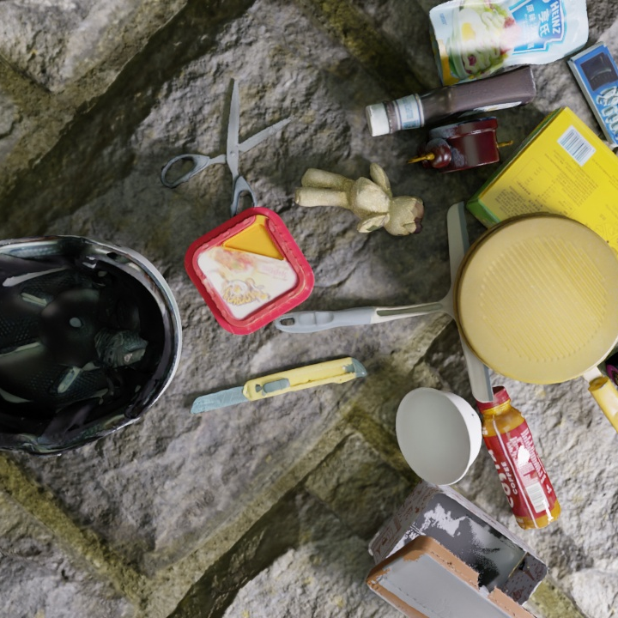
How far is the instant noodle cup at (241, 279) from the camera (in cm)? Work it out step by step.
Endpoints: (219, 225), (277, 318)
True size ≈ 12.4 cm
Size in the image = √((277 − 219)² + (318 − 225)²) = 110 px
Focal length ≈ 790 px
Depth = focal length × true size ÷ size in the image = 790 × 12.4 ÷ 110 = 89.1 cm
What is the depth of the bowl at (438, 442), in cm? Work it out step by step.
Endpoints: (438, 390), (438, 485)
True size ≈ 11.5 cm
Size in the image = 485 − 390 = 95 px
Depth = focal length × true size ÷ size in the image = 790 × 11.5 ÷ 95 = 95.6 cm
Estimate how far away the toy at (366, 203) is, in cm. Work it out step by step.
Endpoints: (305, 171), (421, 222)
True size ≈ 15.0 cm
Size in the image = √((421 − 305)² + (222 − 171)²) = 127 px
Depth = focal length × true size ÷ size in the image = 790 × 15.0 ÷ 127 = 93.3 cm
